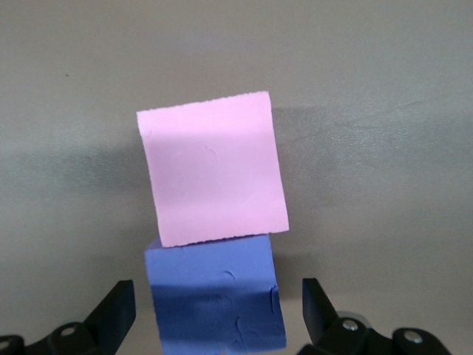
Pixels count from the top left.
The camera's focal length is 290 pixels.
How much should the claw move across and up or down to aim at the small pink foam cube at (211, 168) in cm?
0.1 cm left; 6.8 cm up.
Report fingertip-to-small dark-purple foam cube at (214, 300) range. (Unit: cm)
Approx. 3.6 cm.
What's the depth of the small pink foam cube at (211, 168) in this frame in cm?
Approx. 12.1 cm.
